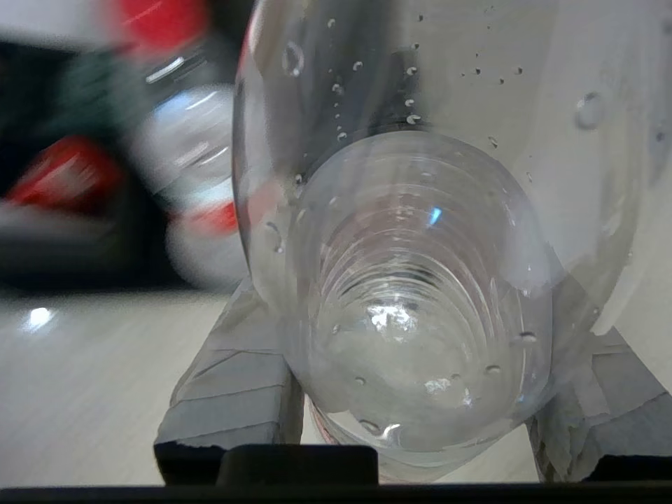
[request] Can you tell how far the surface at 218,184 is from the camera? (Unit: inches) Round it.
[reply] ~10 inches
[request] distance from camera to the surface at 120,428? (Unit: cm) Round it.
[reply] ~30 centimeters
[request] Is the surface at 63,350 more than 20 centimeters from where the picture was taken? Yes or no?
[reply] yes
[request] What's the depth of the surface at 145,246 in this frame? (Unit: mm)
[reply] ~342 millimeters
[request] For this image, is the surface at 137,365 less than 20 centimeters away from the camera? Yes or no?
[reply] no
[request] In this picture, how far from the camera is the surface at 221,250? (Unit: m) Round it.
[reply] ~0.33 meters
